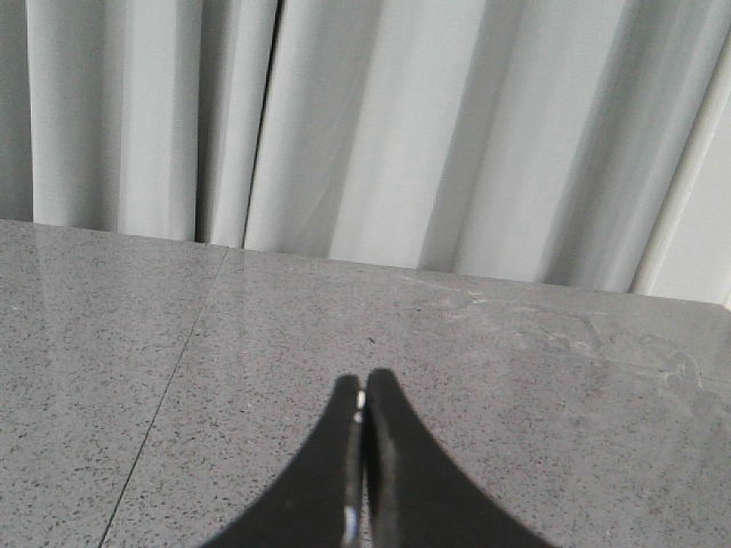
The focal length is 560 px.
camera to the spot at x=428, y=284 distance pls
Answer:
Approximately 695 millimeters
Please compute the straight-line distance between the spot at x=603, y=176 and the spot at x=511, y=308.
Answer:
Approximately 233 millimeters
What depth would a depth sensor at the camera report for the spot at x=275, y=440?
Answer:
Approximately 403 millimeters
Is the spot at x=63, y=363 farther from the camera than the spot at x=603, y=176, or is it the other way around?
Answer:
The spot at x=603, y=176
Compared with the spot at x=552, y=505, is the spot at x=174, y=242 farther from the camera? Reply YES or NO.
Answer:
YES
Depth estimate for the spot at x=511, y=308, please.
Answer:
Approximately 670 millimeters
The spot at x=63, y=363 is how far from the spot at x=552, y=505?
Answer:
Approximately 378 millimeters
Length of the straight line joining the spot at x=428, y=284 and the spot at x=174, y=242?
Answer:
Approximately 316 millimeters
